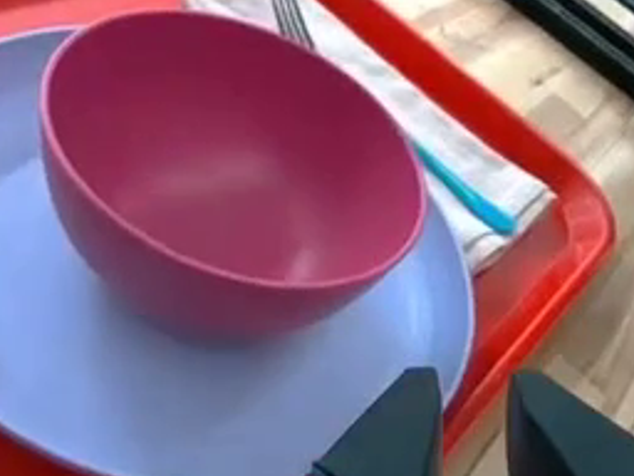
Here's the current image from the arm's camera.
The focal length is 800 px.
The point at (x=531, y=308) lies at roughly 0.434 m from the camera.
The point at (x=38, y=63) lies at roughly 0.389 m from the camera.
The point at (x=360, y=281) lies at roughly 0.285 m from the camera.
